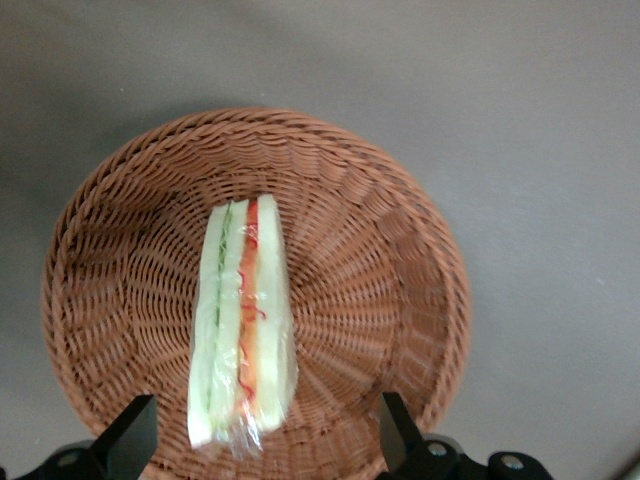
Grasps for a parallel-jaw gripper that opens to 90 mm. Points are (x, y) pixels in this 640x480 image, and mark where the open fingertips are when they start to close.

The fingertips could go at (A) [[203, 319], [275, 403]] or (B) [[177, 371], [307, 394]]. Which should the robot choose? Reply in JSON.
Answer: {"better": "B", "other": "finger_hits_object"}

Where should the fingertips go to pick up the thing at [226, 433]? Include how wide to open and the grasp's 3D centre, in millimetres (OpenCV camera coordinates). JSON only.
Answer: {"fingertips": [[183, 363], [296, 361]], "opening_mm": 64, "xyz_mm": [-47, 66, 218]}

